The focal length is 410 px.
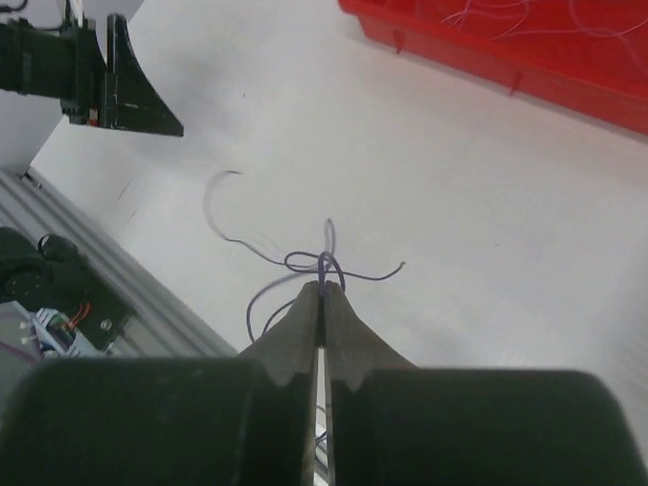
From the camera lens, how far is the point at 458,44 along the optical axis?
40.8 centimetres

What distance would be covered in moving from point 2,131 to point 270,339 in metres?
0.825

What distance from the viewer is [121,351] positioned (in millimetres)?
536

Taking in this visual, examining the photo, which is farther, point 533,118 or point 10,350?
point 10,350

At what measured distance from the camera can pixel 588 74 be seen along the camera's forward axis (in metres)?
0.359

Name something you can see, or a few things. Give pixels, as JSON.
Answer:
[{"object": "cables", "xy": [301, 263]}]

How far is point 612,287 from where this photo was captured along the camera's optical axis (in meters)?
0.389

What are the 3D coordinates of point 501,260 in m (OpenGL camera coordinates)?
(0.184, -0.018, -0.424)

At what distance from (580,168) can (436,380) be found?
0.474m

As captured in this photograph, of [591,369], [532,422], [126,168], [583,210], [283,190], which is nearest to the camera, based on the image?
[532,422]

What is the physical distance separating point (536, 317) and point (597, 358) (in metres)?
0.062

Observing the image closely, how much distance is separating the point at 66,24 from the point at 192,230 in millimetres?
258

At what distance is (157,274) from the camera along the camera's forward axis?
1.790 feet

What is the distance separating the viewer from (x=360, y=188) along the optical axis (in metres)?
0.488

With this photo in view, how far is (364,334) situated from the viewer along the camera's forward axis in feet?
0.302

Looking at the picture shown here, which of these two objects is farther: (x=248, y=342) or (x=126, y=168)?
(x=126, y=168)

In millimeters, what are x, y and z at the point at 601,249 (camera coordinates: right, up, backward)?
(272, -6, -399)

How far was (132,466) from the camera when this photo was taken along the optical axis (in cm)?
2.8
